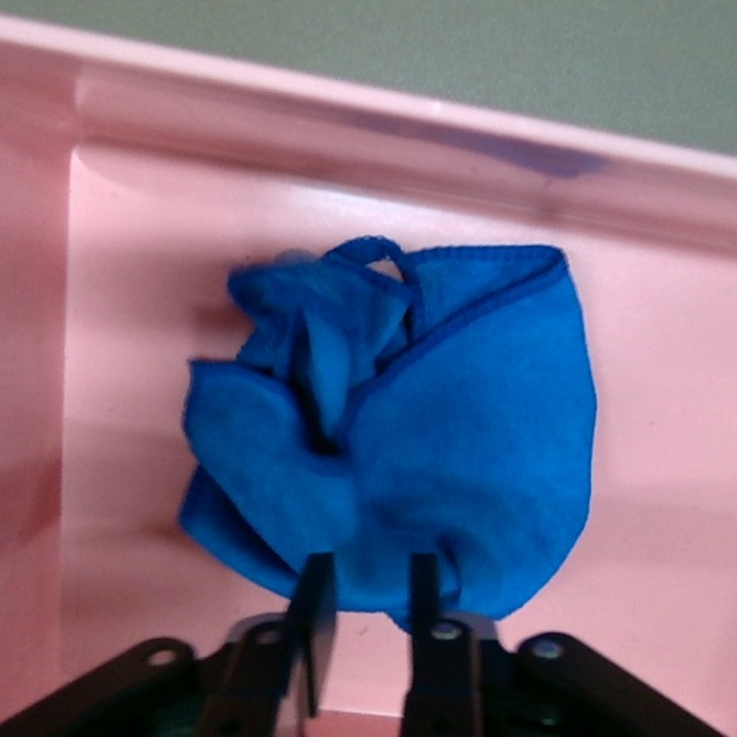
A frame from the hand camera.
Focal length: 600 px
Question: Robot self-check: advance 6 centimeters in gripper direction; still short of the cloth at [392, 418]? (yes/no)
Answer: No.

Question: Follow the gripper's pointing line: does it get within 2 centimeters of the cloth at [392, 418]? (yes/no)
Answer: No.

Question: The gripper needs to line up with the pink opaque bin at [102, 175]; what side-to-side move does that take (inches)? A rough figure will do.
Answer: Left 4 inches.

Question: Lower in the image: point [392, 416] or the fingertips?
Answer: The fingertips.

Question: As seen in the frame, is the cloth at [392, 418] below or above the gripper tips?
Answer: Above.

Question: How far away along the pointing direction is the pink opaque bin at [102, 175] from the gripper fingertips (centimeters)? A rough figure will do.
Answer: 5 centimeters.

